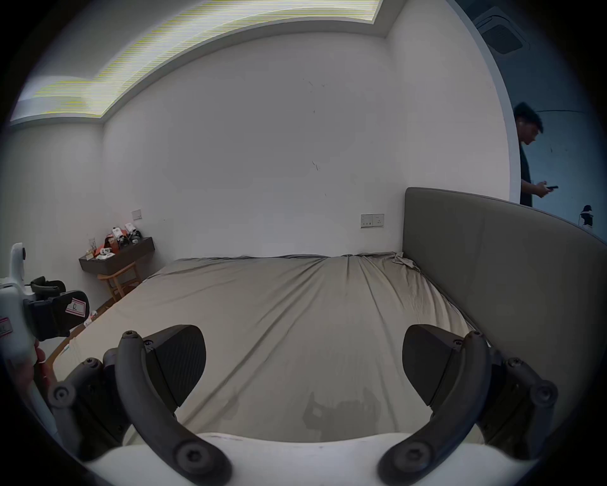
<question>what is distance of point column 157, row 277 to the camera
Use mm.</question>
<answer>1073 mm</answer>
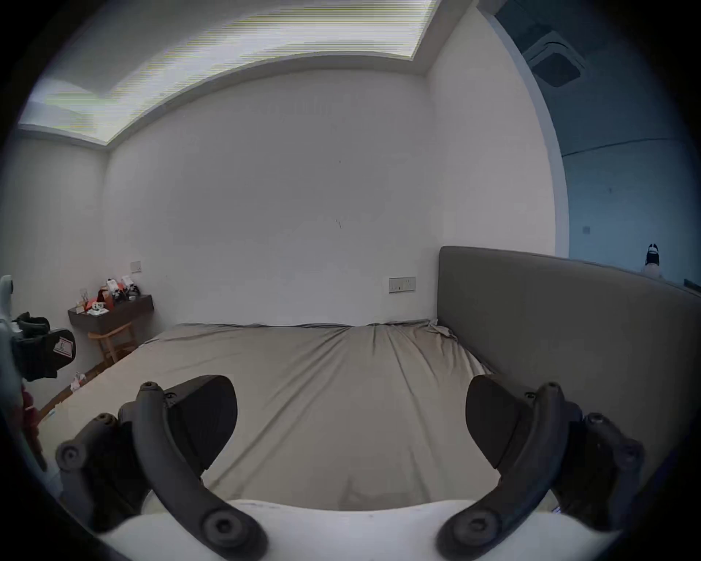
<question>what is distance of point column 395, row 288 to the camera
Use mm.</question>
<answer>1315 mm</answer>
